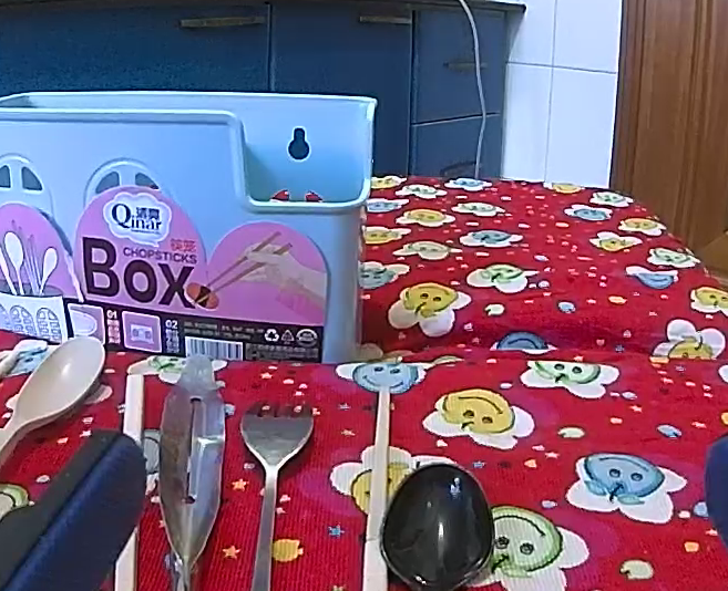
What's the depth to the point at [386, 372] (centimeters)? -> Somewhere near 27.5cm.
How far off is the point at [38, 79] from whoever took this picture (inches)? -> Looks like 29.2in.
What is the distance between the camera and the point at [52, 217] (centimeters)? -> Estimated at 28.0cm.
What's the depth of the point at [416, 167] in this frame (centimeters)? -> The depth is 139.9cm.
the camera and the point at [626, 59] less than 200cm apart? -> Yes.
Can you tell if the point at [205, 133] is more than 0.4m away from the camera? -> No.
